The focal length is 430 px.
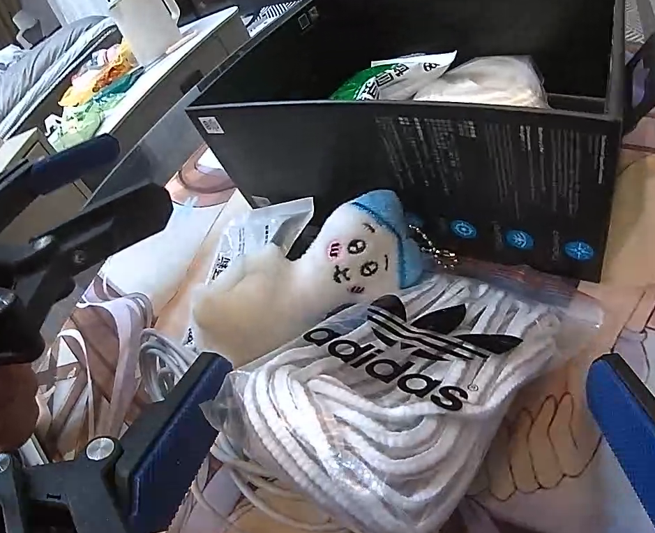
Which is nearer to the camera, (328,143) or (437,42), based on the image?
(328,143)

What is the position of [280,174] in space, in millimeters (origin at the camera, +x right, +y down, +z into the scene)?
(-21, -40, 188)

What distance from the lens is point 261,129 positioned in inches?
6.51

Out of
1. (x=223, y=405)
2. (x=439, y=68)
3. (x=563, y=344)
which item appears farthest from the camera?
(x=439, y=68)

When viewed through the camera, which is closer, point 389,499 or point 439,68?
point 389,499

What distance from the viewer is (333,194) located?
7.01 inches

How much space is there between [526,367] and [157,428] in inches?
3.53

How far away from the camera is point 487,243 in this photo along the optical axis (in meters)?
0.15

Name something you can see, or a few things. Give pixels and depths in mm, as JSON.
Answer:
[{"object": "green packet", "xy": [376, 79], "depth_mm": 186}, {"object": "blue cap", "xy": [388, 216], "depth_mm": 147}, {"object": "black box", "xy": [460, 161], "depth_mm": 126}]

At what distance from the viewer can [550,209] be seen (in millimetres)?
120

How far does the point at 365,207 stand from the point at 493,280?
56 millimetres

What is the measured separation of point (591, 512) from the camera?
0.09m

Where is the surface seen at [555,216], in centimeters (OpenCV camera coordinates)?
(7.2, -1.5, 12.2)

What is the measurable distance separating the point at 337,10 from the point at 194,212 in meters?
0.15

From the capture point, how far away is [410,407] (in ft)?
0.29

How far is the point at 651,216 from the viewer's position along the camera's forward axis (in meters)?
0.14

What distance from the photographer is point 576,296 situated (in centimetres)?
13.5

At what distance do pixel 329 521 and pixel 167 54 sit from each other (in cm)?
116.0
